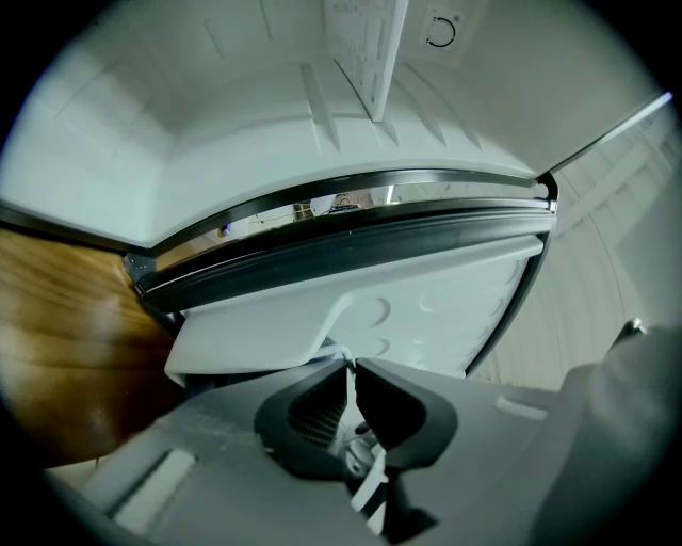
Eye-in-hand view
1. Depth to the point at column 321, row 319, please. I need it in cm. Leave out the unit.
9
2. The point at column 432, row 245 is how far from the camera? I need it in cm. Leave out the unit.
10
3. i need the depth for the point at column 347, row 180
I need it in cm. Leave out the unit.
10
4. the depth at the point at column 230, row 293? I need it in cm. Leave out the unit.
10
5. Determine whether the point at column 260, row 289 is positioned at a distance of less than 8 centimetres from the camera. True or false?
false
